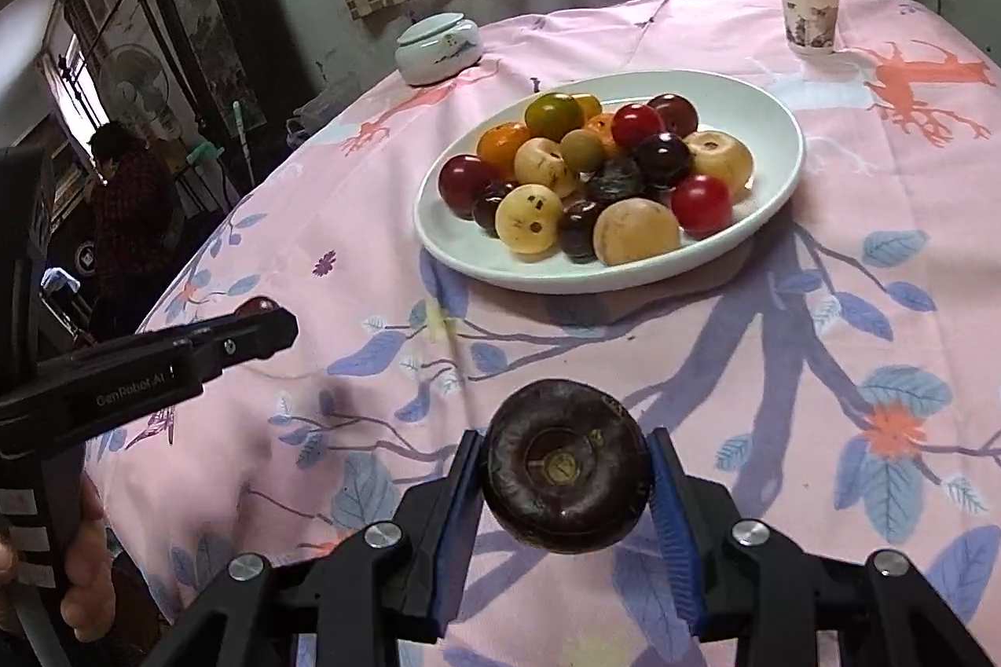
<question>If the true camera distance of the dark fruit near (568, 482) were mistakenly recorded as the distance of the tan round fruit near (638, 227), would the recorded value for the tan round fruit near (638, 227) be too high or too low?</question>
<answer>Too low</answer>
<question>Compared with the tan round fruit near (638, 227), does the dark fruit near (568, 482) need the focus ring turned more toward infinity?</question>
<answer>No</answer>
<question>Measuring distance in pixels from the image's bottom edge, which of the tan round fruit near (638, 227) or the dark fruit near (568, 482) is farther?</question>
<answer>The tan round fruit</answer>
